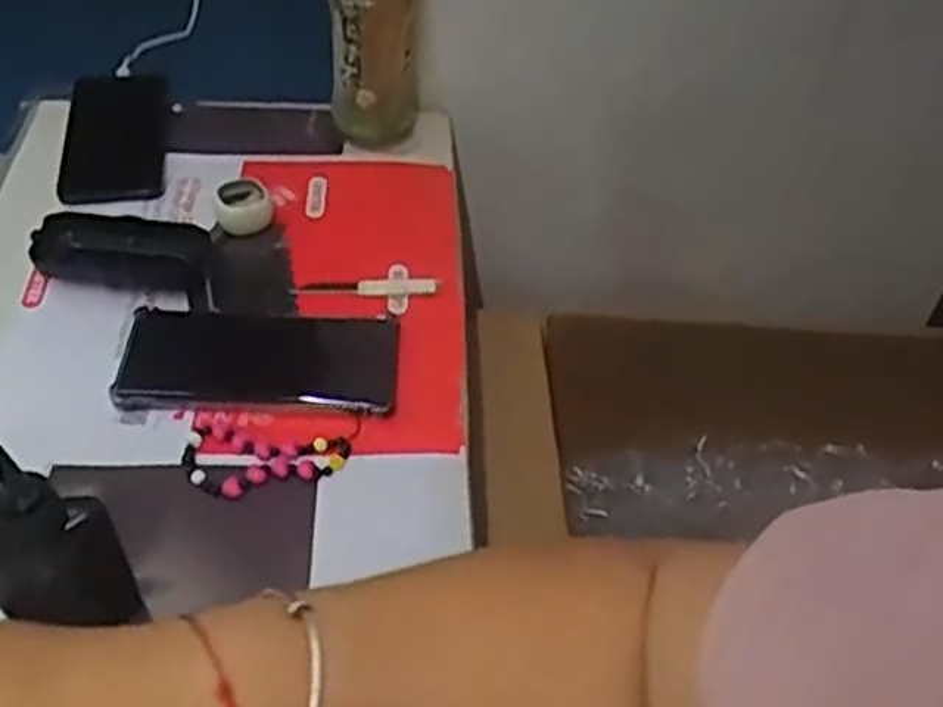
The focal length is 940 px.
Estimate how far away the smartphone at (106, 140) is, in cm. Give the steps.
Edges: (110, 76), (110, 201)
True size across the view ~ 9.6 cm
Size in pixels = 201 - 76 = 125 px
Depth = focal length * true size / size in pixels = 940 * 9.6 / 125 = 72.2 cm
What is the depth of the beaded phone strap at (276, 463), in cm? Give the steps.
Edges: (188, 442), (340, 470)
True size across the view ~ 8.8 cm
Size in pixels = sqrt((340 - 188)**2 + (470 - 442)**2) = 155 px
Depth = focal length * true size / size in pixels = 940 * 8.8 / 155 = 53.4 cm
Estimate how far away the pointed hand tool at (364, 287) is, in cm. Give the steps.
Edges: (293, 288), (438, 288)
True size across the view ~ 9.8 cm
Size in pixels = 438 - 293 = 145 px
Depth = focal length * true size / size in pixels = 940 * 9.8 / 145 = 63.5 cm
